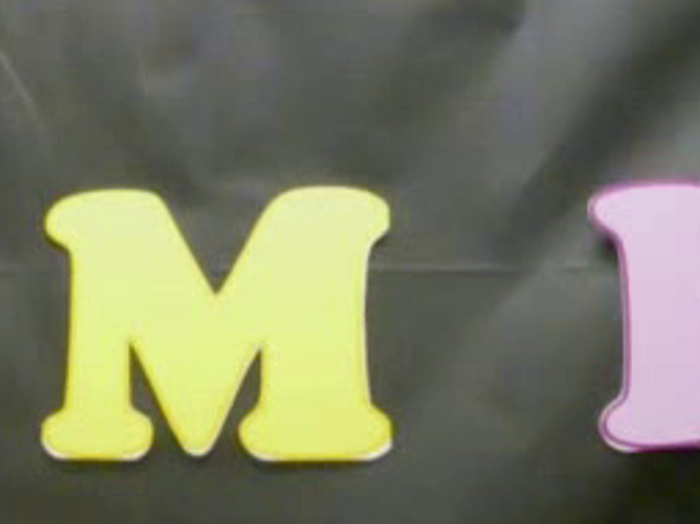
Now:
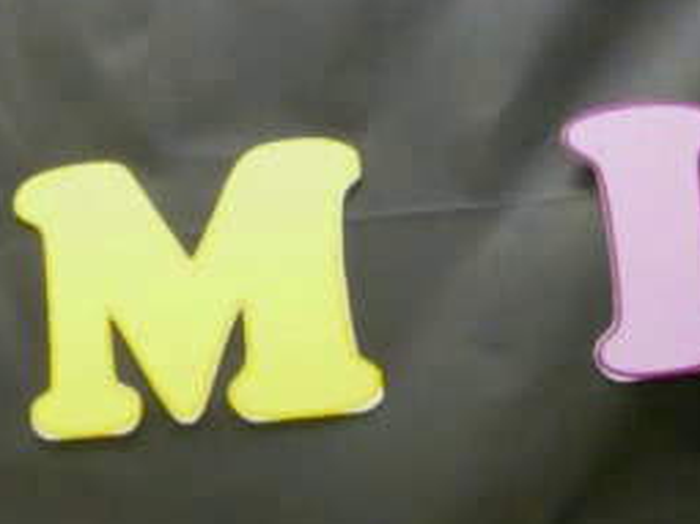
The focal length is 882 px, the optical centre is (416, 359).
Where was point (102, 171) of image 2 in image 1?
[136, 198]
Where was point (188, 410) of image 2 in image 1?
[198, 442]
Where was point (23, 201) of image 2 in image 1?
[54, 220]
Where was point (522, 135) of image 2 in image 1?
[550, 202]
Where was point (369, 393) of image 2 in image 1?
[377, 442]
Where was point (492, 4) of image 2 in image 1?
[533, 68]
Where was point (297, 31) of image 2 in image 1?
[341, 78]
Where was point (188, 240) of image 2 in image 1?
[214, 275]
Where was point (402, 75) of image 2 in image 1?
[438, 131]
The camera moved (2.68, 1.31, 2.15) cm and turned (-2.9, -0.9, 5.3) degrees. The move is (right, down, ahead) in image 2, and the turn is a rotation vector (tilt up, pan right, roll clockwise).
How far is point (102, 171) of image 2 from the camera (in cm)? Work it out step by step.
Match in image 1: (136, 198)
Lens distortion: too large to triangulate
Depth ≈ 81.5 cm
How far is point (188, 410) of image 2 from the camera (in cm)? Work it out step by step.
Match in image 1: (198, 442)
Lens distortion: too large to triangulate
Depth ≈ 82.8 cm
